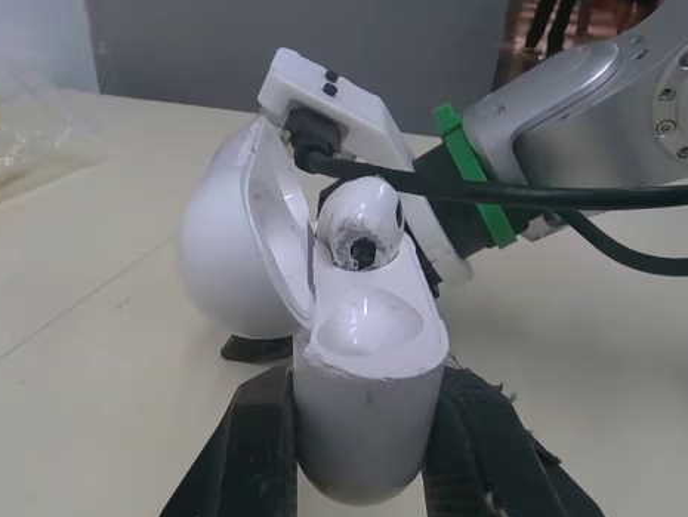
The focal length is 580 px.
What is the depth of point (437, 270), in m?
0.235
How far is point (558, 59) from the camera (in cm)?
21.5
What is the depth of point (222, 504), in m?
0.064
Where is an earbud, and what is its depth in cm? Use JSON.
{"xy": [360, 227], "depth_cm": 8.8}
